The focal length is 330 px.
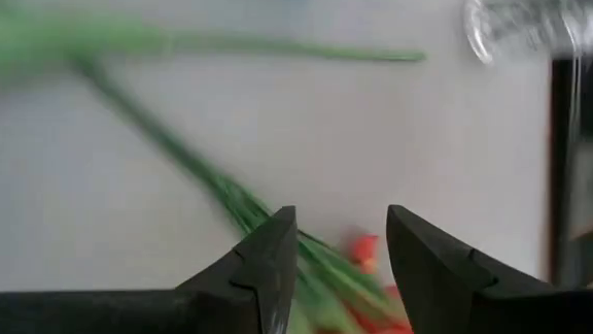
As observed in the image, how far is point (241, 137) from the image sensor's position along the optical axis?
0.179 meters

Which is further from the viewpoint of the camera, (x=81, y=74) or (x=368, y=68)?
(x=368, y=68)

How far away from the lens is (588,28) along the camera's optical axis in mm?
218

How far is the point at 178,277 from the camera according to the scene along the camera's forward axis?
0.549 feet

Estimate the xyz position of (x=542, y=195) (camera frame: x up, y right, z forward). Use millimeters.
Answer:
(-31, 270, 352)

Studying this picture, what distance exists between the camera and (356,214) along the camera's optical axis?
22.1 cm

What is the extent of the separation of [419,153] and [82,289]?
0.222 metres

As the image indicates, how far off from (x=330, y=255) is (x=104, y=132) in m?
0.142

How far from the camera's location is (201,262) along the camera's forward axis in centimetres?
17.3

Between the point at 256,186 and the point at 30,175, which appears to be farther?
the point at 256,186

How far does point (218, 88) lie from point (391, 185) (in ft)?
0.446

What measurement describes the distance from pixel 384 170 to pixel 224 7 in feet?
0.469

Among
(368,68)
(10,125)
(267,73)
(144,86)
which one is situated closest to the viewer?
(10,125)

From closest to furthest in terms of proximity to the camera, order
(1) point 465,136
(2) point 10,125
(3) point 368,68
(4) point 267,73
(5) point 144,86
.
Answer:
(2) point 10,125
(5) point 144,86
(4) point 267,73
(3) point 368,68
(1) point 465,136

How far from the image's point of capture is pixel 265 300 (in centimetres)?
6.2

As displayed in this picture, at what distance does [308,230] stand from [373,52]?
125 millimetres

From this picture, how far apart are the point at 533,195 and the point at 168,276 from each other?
36.4cm

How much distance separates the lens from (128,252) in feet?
0.511

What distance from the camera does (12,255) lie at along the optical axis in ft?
0.445

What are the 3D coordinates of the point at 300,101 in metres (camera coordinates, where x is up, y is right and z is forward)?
(0.038, 0.002, 0.195)

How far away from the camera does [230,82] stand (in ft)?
0.573

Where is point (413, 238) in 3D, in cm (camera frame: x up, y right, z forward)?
(-1.8, 2.9, 8.1)

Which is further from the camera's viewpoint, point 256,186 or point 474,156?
point 474,156
